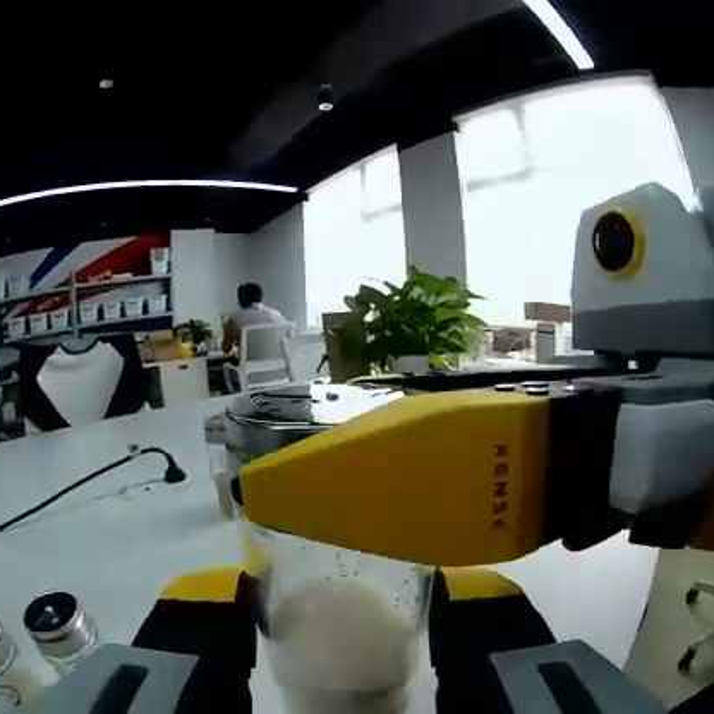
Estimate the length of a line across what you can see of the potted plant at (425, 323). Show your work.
Physical span ≈ 38.6 cm
Opposite edges: (349, 307), (480, 335)
Span in the image = √((480 - 349)² + (335 - 307)²) = 134 px
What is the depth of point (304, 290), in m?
4.407
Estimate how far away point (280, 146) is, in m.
2.931
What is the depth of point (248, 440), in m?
0.063
